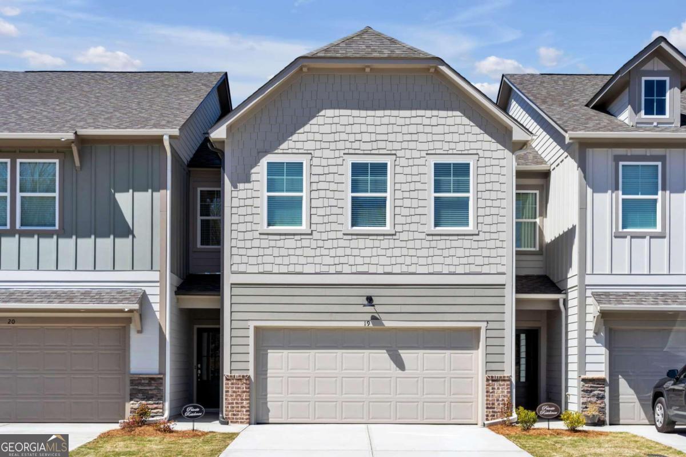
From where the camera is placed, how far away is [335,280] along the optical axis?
17828mm

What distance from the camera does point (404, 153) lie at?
17969mm

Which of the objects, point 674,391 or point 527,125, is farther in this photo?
point 527,125

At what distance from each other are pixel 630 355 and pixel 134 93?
12.1 metres

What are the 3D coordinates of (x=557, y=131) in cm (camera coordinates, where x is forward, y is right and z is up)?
(1916, 451, 205)

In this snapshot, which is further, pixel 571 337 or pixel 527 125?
pixel 527 125

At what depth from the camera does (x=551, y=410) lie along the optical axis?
653 inches

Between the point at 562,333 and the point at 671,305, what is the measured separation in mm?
2299

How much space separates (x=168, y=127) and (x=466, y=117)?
19.3 ft

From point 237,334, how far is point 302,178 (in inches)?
130

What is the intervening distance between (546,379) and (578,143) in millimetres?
5543

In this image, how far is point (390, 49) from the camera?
18.1 meters

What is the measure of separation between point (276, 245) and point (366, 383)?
3214 millimetres

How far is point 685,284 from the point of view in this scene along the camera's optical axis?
1806 cm

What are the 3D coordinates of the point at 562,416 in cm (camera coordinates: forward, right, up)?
(1678, 404, -346)

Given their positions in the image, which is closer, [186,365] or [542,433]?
[542,433]

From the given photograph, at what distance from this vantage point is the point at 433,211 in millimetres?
17891

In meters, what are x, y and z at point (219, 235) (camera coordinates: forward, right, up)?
(20.22, -2.75, -0.15)

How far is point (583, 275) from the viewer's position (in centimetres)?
1798

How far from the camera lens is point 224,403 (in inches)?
689

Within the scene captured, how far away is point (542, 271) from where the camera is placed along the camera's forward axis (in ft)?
67.2
